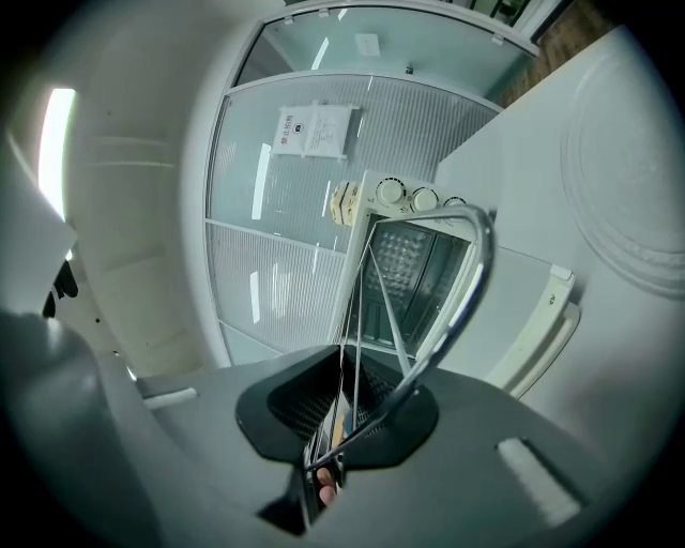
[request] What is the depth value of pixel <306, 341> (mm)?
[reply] Roughly 1236 mm.
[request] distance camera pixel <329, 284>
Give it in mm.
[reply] Roughly 1011 mm.
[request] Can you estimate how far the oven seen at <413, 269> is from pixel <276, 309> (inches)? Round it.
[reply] Roughly 42 in.
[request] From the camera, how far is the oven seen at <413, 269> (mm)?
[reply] Roughly 530 mm.
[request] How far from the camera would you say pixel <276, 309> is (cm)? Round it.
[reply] Roughly 120 cm.
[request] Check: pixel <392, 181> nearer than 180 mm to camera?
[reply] No.
